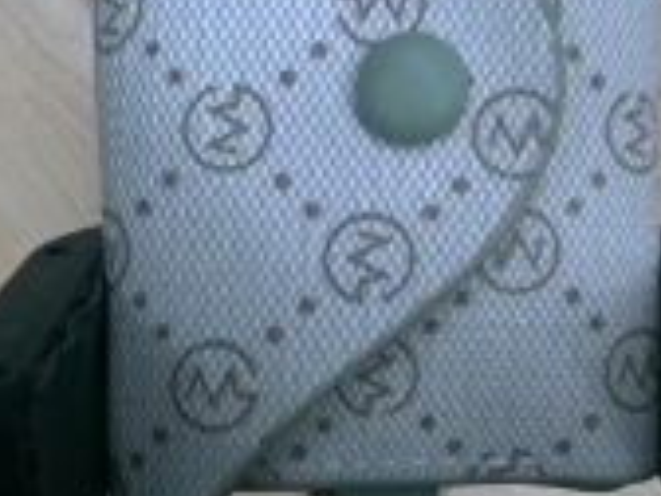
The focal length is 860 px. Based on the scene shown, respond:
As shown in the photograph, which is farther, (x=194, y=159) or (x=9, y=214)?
(x=9, y=214)

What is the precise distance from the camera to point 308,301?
0.078m

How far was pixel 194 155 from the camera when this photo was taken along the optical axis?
78mm

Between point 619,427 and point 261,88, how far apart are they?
0.048 meters

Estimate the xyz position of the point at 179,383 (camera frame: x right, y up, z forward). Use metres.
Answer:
(-0.014, -0.012, 0.079)

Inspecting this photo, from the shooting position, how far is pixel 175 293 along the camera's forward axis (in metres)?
0.079

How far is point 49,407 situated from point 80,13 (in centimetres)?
18.7

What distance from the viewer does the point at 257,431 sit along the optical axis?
0.078 m

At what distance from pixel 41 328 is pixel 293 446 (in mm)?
25

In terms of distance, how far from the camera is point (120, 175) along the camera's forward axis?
0.263ft

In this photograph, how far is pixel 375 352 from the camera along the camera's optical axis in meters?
0.079

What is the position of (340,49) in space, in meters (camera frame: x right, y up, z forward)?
(0.001, 0.018, 0.078)

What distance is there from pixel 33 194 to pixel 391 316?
0.176 m

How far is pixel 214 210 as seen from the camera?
0.078m

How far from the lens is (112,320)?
0.082 meters

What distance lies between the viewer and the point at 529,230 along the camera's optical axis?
0.082 m

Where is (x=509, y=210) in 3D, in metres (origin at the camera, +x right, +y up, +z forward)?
(0.017, 0.004, 0.080)

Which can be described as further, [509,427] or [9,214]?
[9,214]
